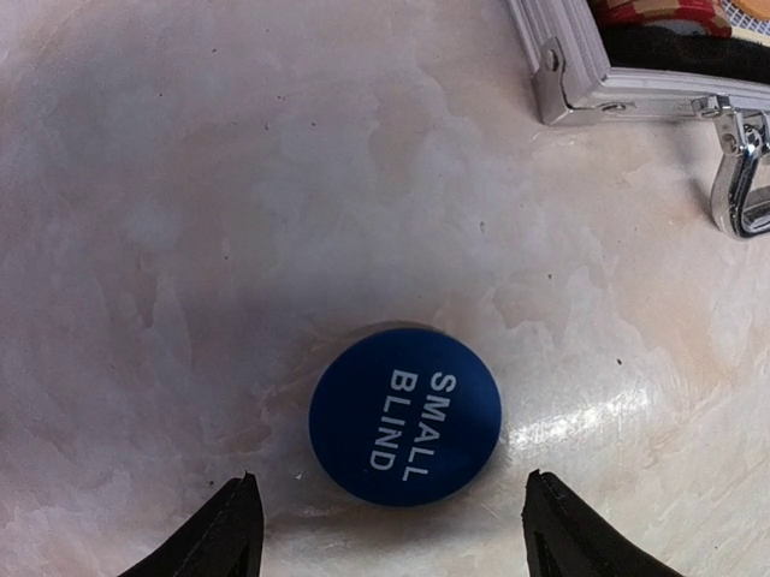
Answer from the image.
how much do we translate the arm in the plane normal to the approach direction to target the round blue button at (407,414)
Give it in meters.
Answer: right 0.004 m; up 0.014 m
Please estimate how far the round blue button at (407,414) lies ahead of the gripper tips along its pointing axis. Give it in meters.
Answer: 0.016 m
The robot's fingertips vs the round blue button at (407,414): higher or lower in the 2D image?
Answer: lower
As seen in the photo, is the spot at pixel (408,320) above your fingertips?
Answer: yes
